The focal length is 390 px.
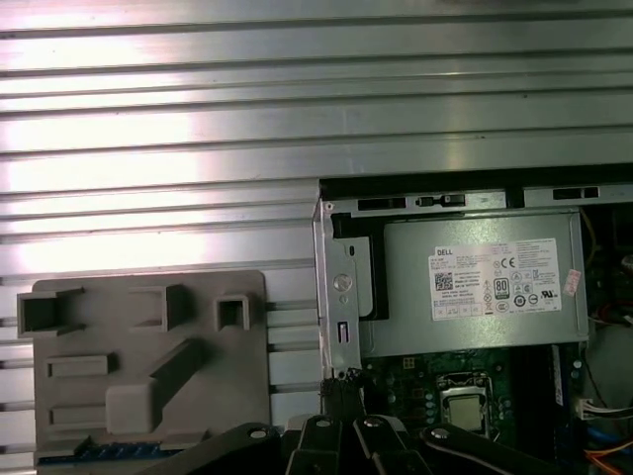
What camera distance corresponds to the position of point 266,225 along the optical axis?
382mm

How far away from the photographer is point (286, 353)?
1.238ft

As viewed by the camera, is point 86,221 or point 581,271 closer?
point 581,271

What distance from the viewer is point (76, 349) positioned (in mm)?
364

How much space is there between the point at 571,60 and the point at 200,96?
1.243 feet

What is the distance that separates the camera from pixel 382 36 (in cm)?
39.1

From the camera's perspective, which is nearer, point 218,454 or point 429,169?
point 218,454

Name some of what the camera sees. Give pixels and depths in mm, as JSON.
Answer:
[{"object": "thin bluish strip", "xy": [128, 451], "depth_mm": 350}, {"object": "grey holder plate", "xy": [147, 326], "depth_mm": 344}]

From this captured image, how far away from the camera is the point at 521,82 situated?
1.296 feet

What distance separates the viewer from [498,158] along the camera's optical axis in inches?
15.41

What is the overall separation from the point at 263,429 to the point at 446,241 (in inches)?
6.22

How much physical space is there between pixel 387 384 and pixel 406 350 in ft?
0.507

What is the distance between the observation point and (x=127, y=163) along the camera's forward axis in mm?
380

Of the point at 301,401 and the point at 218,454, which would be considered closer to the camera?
the point at 218,454

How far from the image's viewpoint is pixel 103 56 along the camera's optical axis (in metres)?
0.381

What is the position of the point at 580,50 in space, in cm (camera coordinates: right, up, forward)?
(27.1, 19.6, 39.8)

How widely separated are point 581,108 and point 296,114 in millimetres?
291

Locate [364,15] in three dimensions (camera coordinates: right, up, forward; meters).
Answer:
(0.048, 0.228, 0.390)
